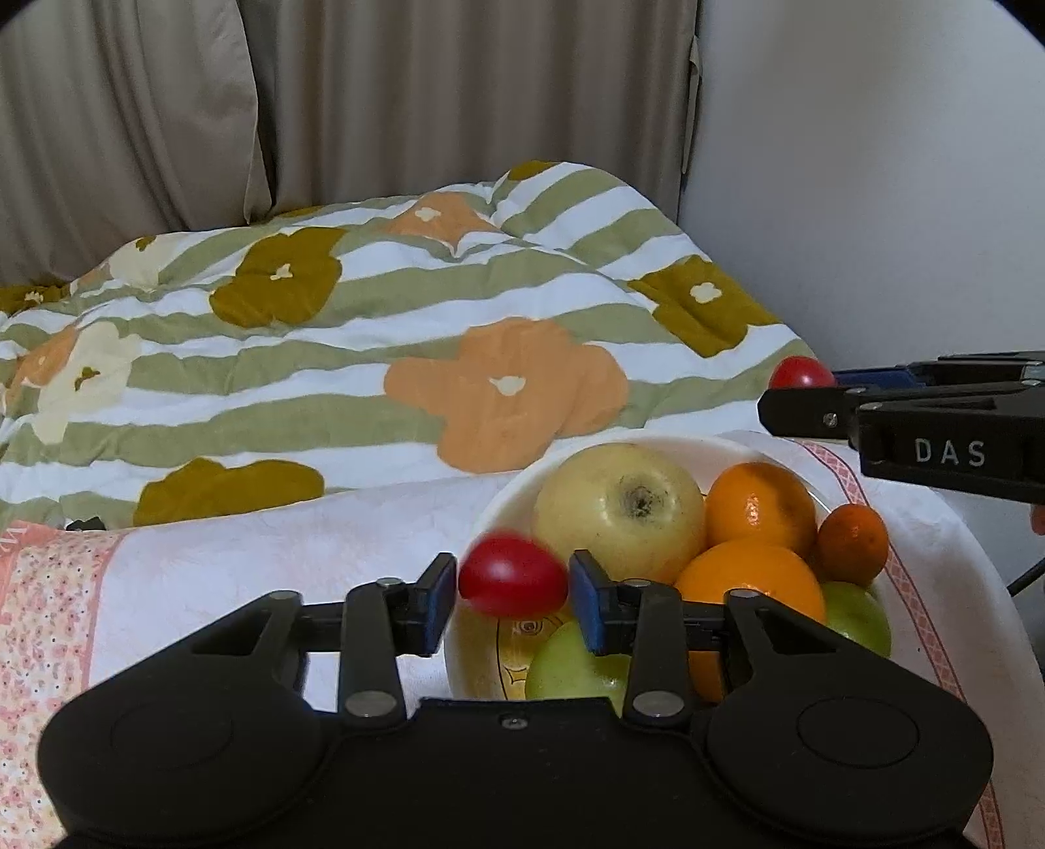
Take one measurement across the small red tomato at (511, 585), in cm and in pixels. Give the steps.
Physical size ~ 2.6 cm
Edge pixels: (500, 619), (529, 538)
Size in pixels = sqrt((529 - 500)**2 + (619 - 538)**2) = 86 px
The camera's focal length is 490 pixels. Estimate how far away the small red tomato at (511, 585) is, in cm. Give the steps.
Depth = focal length * physical size / size in pixels = 490 * 2.6 / 86 = 14.8 cm
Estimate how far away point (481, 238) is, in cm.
83.5
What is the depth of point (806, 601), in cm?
13.8
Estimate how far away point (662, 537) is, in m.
0.171
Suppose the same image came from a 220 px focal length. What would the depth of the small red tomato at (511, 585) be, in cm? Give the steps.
Depth = focal length * physical size / size in pixels = 220 * 2.6 / 86 = 6.7 cm
